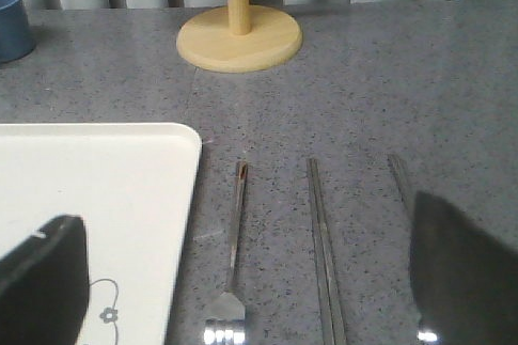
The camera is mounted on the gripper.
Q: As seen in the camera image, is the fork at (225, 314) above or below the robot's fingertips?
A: In the camera image, the fork at (225, 314) is below the robot's fingertips.
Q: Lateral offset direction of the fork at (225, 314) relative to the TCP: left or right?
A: My answer: left.
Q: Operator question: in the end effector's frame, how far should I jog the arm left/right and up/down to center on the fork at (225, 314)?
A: You'd move 1.4 cm left and 16.6 cm down.
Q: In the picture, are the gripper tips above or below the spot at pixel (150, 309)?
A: The gripper tips appear above the spot at pixel (150, 309) in the picture.
